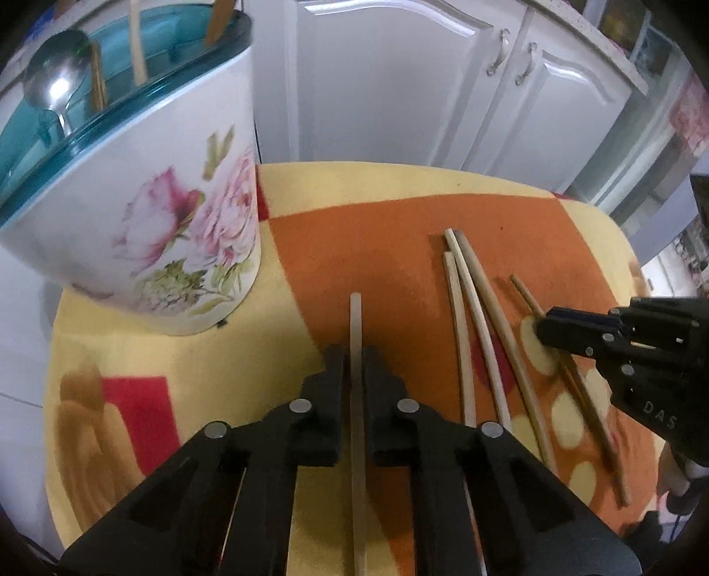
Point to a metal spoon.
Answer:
(53, 84)

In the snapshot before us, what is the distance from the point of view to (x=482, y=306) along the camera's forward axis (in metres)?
0.144

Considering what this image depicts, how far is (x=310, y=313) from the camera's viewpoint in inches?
5.37

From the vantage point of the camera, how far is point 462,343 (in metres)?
0.130

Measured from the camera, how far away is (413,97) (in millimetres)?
385

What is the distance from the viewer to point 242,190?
3.44 inches

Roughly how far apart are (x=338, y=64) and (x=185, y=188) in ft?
1.359

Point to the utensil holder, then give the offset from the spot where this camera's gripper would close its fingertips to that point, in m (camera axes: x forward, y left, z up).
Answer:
[146, 212], offset (-0.080, 0.049, 0.053)

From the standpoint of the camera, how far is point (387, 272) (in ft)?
0.492

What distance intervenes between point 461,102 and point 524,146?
0.228m

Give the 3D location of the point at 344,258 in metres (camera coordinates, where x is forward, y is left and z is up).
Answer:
(0.152, 0.004, 0.017)

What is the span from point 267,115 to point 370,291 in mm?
411

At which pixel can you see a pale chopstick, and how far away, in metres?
(355, 319), 0.134 metres

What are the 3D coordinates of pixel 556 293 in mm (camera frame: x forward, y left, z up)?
(155, -148, -2)

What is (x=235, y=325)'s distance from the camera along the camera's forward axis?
13.0 centimetres

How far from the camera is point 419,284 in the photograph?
148 mm

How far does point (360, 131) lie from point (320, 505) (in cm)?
52.9

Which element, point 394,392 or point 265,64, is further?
point 265,64

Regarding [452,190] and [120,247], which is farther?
[452,190]

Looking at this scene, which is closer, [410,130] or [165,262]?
[165,262]
